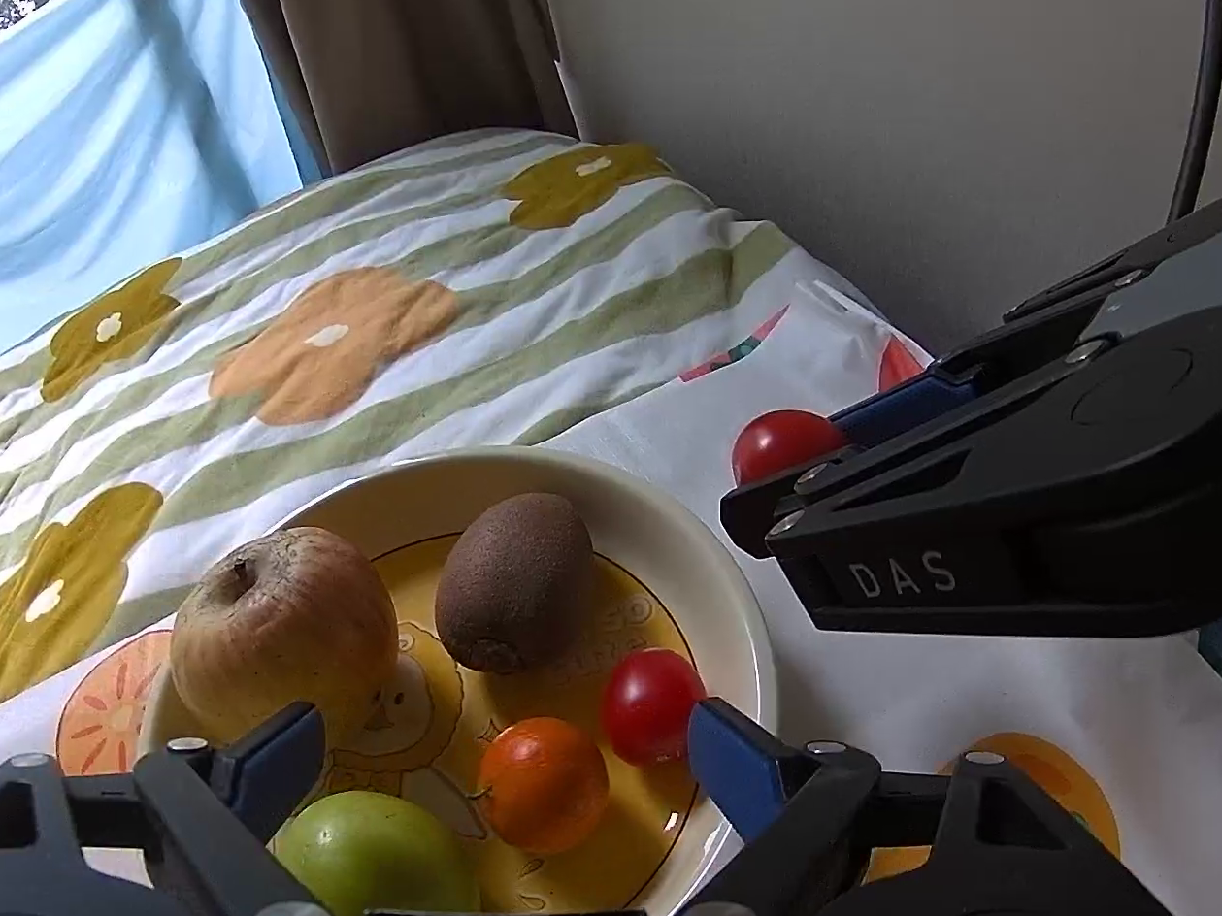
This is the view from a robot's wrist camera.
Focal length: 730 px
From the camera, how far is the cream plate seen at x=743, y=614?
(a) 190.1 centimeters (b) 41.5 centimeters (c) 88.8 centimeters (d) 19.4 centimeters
d
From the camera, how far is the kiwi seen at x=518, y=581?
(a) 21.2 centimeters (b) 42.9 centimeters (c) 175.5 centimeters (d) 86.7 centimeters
a
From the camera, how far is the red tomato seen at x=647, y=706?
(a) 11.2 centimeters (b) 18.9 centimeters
b
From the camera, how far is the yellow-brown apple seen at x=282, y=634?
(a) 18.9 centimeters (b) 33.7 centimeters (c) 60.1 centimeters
a
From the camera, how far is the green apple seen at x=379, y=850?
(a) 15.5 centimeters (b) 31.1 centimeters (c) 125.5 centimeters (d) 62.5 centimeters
a
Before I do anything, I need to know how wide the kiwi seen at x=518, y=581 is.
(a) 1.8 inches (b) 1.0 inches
a
